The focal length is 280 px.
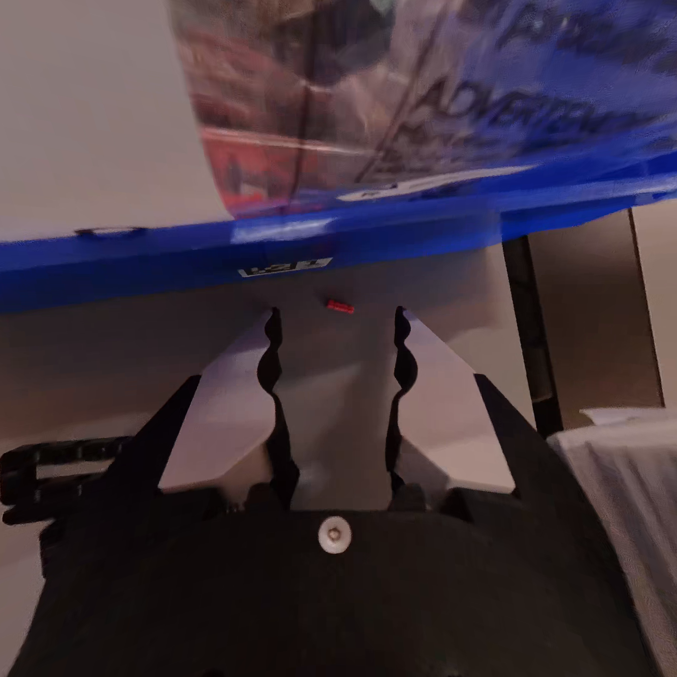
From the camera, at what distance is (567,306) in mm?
196

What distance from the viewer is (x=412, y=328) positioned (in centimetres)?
11.4

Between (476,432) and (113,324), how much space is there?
0.161 metres

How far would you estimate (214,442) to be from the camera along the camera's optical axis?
0.069 m

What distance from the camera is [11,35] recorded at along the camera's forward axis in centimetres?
2.4

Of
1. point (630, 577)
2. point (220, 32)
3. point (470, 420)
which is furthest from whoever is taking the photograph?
point (470, 420)

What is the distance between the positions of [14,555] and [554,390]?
1.005 ft

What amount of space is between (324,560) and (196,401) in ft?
0.176

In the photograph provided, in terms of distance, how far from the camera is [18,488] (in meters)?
0.123

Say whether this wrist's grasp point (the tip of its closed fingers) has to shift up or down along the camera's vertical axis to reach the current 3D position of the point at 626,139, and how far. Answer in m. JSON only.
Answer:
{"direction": "up", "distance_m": 0.022}

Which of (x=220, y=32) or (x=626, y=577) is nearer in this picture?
(x=220, y=32)

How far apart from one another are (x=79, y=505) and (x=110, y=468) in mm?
102

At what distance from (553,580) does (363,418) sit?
11.9cm

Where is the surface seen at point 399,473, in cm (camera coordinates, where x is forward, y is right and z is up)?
(7.7, 1.7, -3.7)

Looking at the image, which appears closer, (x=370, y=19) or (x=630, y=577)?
(x=370, y=19)

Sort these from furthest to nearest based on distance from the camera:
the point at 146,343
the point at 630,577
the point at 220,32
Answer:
the point at 146,343 → the point at 630,577 → the point at 220,32

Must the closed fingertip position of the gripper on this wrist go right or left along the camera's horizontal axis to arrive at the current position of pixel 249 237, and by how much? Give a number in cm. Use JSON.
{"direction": "left", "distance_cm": 1.7}

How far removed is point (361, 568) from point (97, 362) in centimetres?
15.2

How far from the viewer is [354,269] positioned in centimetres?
16.3

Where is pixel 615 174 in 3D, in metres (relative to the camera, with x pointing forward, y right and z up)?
(0.091, 0.089, 0.053)

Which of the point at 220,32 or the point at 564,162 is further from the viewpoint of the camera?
the point at 564,162

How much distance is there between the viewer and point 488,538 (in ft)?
0.162

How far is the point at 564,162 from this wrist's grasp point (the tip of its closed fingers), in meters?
0.107

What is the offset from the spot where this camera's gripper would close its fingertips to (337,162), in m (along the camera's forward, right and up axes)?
(-0.111, -0.001, 0.011)

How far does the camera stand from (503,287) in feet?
0.605

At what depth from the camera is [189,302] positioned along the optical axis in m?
0.145

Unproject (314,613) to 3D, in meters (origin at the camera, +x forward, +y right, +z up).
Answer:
(0.041, -0.003, -0.040)
